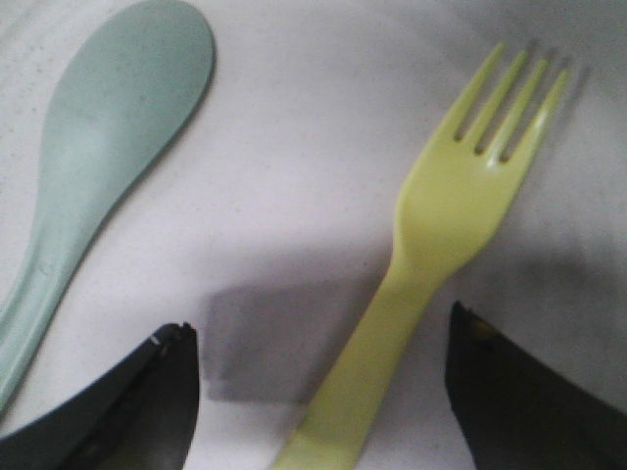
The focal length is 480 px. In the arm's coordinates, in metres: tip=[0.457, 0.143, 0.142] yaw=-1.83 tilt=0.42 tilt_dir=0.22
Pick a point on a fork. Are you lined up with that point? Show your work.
Fork: at (460, 188)
Where the gripper would land: (333, 341)
Offset right in the picture ~ 0.034 m
Offset up in the picture ~ 0.040 m
Picture right, in the arm's axes = (cos(yaw), sin(yaw)) = (cos(-1.83), sin(-1.83)) = (-0.256, -0.967)
Picture up, in the arm's axes = (-sin(yaw), cos(yaw)) = (0.967, -0.256)
Move = offset right * picture right + offset up * picture up = 0.034 * (-0.256, -0.967) + 0.040 * (0.967, -0.256) = (0.030, -0.043) m
Goal = tip + move = (0.457, 0.143) + (0.030, -0.043) = (0.487, 0.100) m
Distance to move = sqrt(0.030**2 + (-0.043)**2) = 0.052 m
Lined up (within 0.02 m)? 0.052 >= 0.02, so no
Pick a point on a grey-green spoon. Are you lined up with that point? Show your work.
Grey-green spoon: at (133, 83)
Where the gripper would land: (333, 341)
Offset right in the picture ~ -0.050 m
Offset up in the picture ~ 0.071 m
Picture right, in the arm's axes = (cos(yaw), sin(yaw)) = (cos(-1.83), sin(-1.83)) = (-0.256, -0.967)
Picture up, in the arm's axes = (-sin(yaw), cos(yaw)) = (0.967, -0.256)
Move = offset right * picture right + offset up * picture up = -0.050 * (-0.256, -0.967) + 0.071 * (0.967, -0.256) = (0.081, 0.030) m
Goal = tip + move = (0.457, 0.143) + (0.081, 0.030) = (0.538, 0.173) m
Distance to move = sqrt(0.081**2 + 0.030**2) = 0.086 m
Lined up (within 0.02 m)? 0.086 >= 0.02, so no
